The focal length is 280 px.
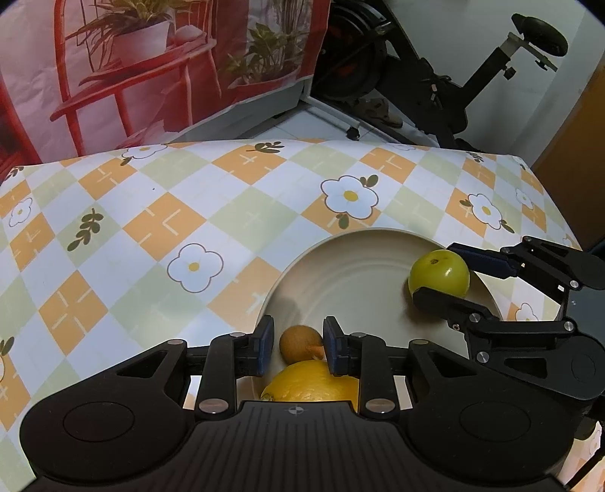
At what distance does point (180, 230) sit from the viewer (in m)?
0.220

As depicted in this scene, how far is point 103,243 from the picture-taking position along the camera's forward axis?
0.666 feet

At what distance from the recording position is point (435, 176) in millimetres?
302

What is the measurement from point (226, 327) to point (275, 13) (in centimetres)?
90.5

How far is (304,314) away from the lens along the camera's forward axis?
0.606 feet

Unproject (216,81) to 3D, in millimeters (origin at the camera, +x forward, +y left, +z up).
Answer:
(680, 229, 502)

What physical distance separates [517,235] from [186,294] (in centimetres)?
36.8

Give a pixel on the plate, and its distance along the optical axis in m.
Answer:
(340,273), 0.203 m

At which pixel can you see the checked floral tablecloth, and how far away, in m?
(189, 212), 0.231 m

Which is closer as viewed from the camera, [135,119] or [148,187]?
[148,187]

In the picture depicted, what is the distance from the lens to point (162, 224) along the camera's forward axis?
0.221 metres

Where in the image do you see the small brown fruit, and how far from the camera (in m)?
(299, 344), 0.146 m

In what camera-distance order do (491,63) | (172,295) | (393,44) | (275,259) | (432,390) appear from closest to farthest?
1. (432,390)
2. (172,295)
3. (275,259)
4. (491,63)
5. (393,44)

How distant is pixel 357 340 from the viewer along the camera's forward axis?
10.7 centimetres

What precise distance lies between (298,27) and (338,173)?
82.8 cm

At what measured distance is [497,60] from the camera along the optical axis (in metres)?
0.583

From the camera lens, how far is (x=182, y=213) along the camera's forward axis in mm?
229

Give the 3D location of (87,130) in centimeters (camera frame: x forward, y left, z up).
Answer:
(46.1, 47.1, 28.3)

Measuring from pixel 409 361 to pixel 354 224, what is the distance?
16.8cm

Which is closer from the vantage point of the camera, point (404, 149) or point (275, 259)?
point (275, 259)

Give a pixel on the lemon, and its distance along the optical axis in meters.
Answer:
(310,382), 0.118 meters
